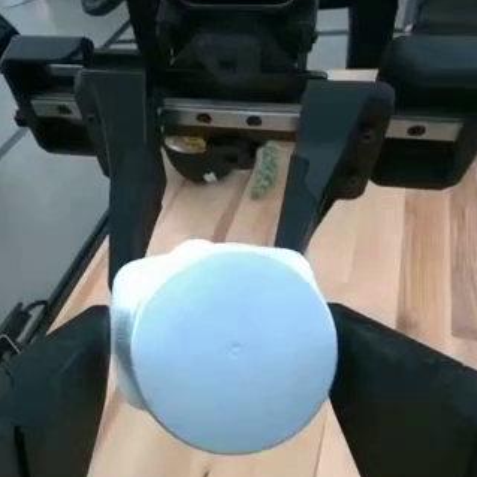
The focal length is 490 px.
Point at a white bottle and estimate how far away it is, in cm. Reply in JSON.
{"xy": [220, 316], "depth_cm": 9.3}
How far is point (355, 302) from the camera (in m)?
0.46
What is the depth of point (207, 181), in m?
0.64
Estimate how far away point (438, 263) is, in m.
0.47
